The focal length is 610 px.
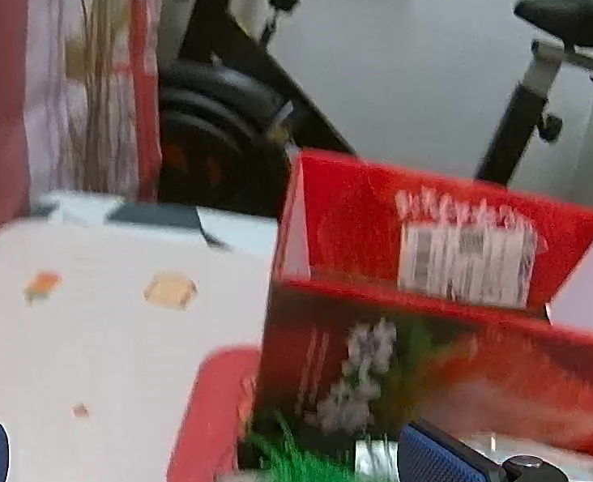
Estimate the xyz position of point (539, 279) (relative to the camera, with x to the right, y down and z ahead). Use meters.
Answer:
(0.230, 0.032, 0.538)

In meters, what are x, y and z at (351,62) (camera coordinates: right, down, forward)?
(0.126, -0.381, 1.261)

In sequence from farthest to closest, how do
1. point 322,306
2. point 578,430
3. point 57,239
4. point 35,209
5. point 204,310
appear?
point 35,209 > point 57,239 > point 204,310 > point 578,430 > point 322,306

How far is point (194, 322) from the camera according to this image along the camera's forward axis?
485mm

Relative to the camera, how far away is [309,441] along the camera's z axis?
1.095ft

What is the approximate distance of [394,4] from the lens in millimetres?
1203

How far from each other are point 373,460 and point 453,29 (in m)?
1.110

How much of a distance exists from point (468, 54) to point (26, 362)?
1.115 m

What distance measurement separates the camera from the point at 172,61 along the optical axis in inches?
40.68

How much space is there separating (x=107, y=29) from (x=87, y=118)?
0.392 ft

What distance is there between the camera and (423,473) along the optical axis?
0.394 feet

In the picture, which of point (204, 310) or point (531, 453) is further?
point (204, 310)

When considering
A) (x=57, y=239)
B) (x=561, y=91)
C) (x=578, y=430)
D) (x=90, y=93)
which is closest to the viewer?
(x=578, y=430)

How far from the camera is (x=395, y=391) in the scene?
1.122 ft

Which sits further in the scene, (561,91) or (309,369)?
(561,91)

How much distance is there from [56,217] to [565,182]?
45.55 inches

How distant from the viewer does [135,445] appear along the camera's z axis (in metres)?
0.356

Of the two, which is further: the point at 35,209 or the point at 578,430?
the point at 35,209

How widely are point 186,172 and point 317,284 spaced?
0.820 m

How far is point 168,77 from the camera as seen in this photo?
102.2 cm

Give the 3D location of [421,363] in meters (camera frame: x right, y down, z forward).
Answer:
(0.072, 0.067, 0.332)

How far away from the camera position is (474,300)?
55.0 centimetres

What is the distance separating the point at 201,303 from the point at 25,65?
11.81 inches
